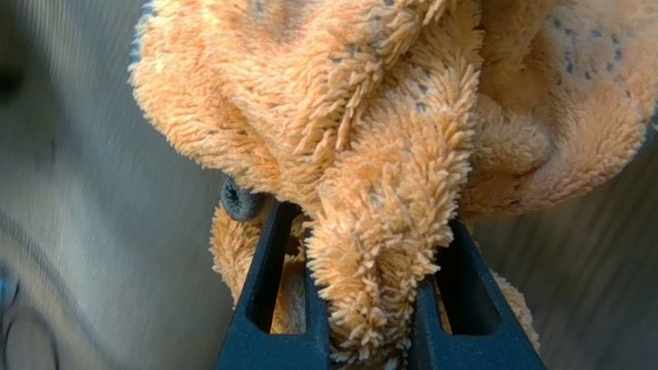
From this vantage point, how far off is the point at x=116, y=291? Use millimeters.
276 mm
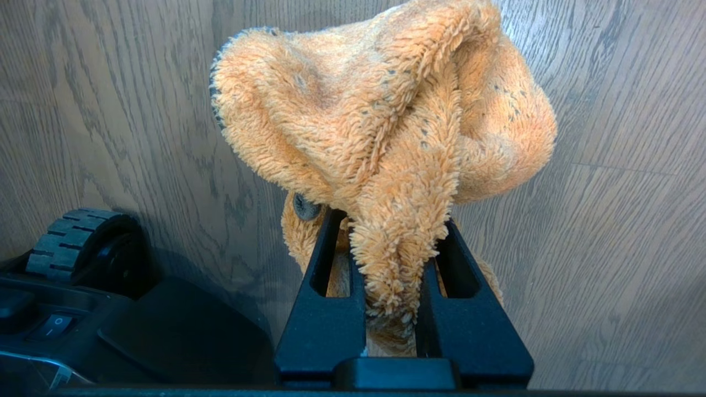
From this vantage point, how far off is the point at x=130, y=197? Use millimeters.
469 mm
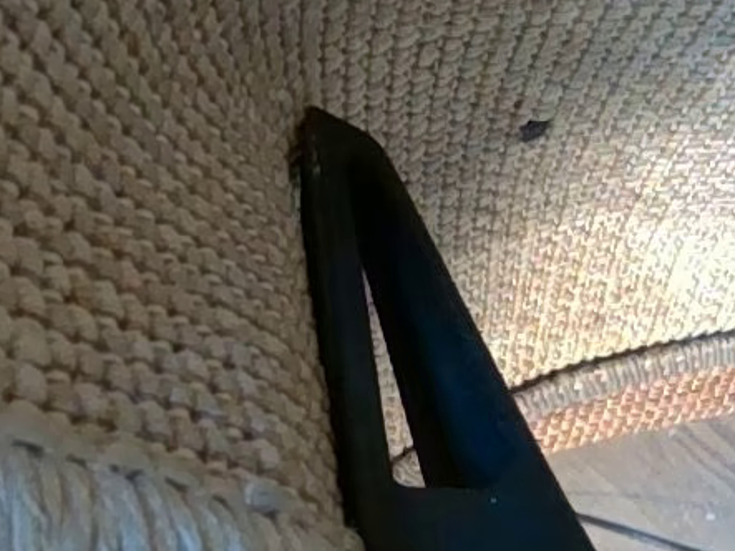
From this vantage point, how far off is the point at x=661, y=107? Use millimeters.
149 mm
